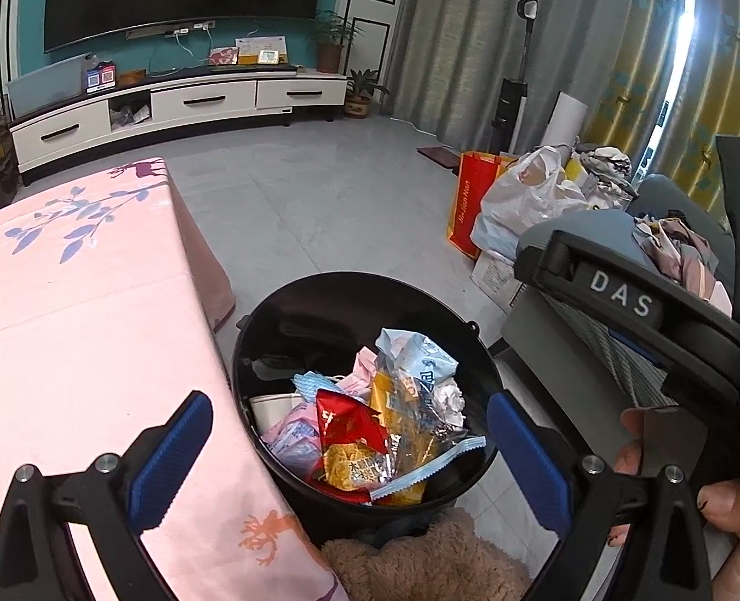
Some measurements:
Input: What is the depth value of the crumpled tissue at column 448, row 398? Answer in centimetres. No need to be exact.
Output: 29
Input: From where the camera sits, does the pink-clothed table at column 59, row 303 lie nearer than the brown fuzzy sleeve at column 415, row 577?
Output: nope
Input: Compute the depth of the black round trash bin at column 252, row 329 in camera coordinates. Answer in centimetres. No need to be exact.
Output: 25
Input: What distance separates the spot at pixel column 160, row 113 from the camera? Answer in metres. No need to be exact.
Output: 1.32
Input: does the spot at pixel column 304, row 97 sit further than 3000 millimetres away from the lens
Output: nope
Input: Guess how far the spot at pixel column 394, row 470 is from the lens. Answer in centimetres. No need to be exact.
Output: 23
